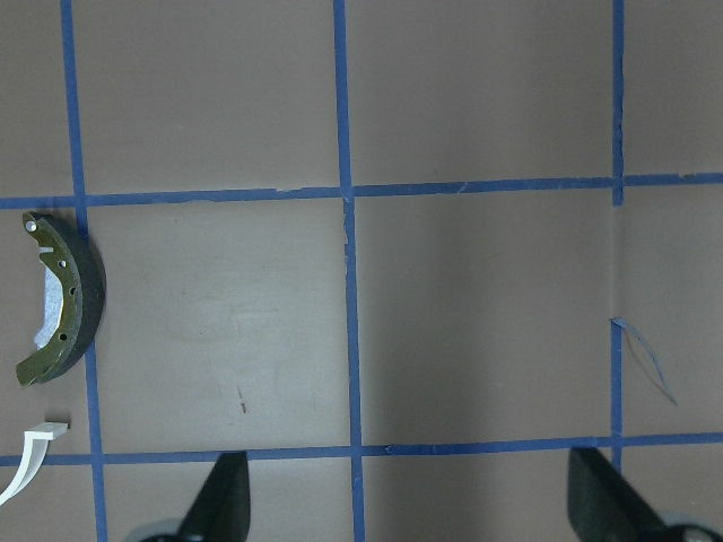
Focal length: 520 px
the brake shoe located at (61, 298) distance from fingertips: 41cm
